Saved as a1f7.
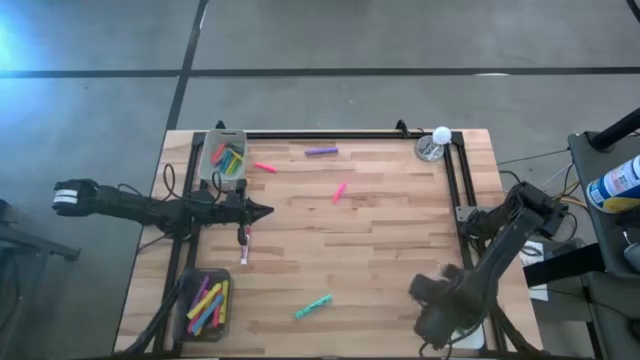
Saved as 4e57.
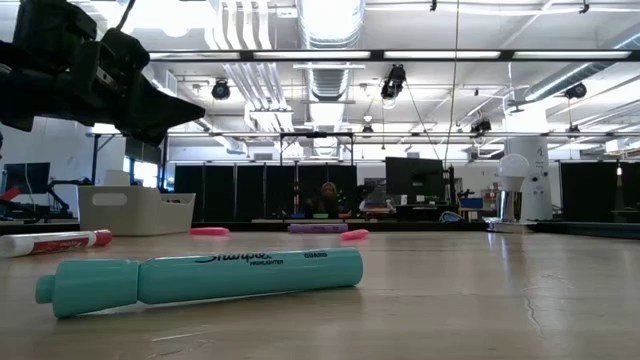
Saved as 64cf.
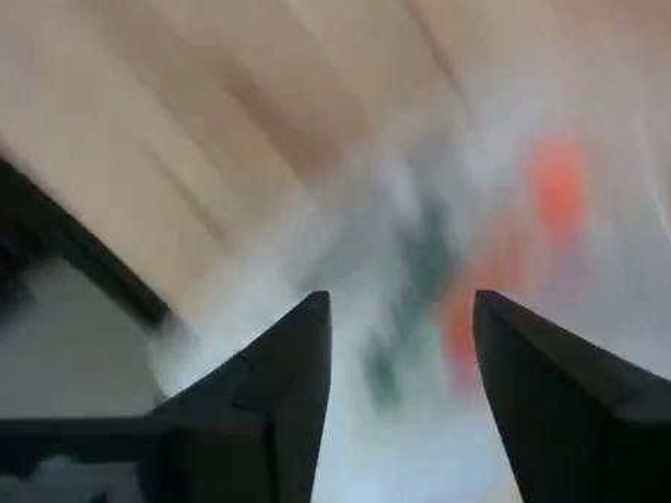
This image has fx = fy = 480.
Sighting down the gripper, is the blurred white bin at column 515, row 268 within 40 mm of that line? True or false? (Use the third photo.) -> false
